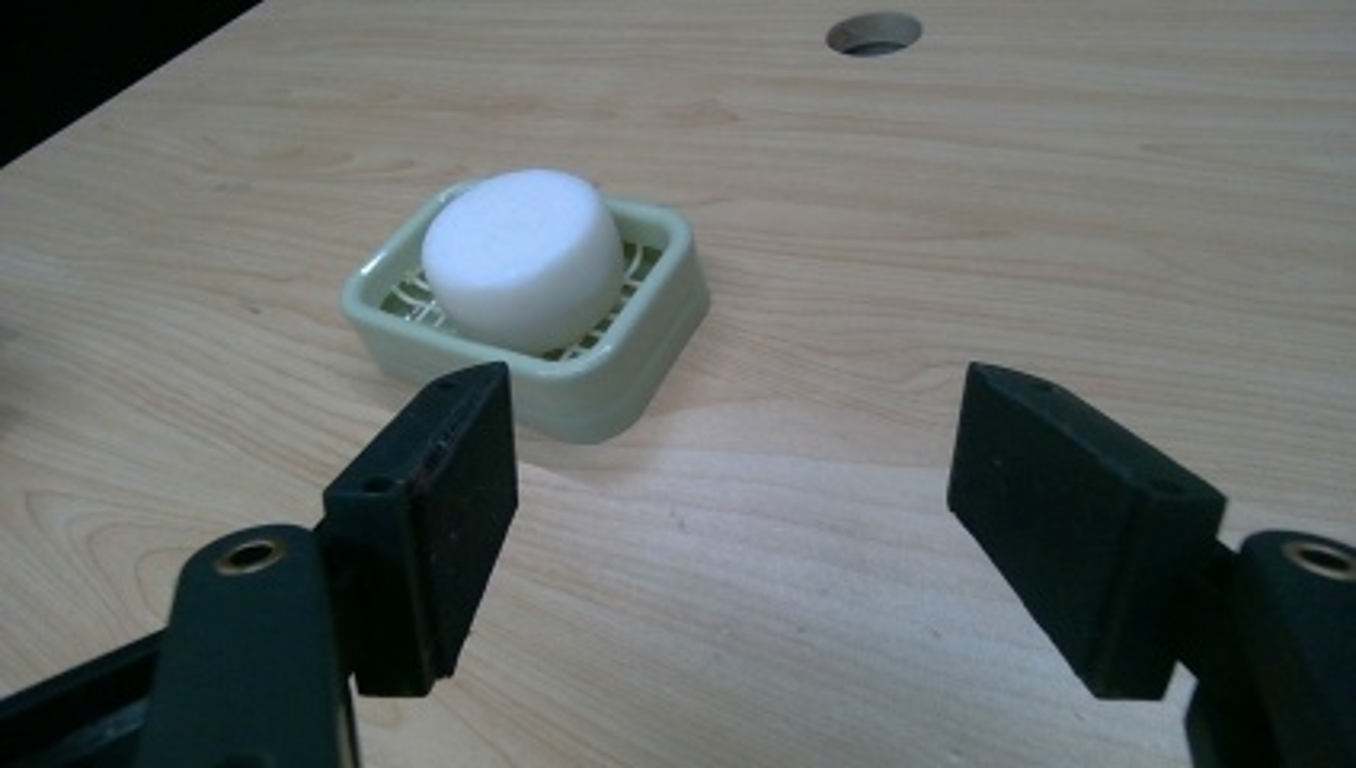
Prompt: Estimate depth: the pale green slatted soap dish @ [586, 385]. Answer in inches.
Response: 8.4

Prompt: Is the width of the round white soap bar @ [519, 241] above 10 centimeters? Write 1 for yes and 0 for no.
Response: 0

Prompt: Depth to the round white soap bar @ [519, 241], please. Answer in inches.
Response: 8.7

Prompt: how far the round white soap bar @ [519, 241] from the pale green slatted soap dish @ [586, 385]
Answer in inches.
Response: 2.0

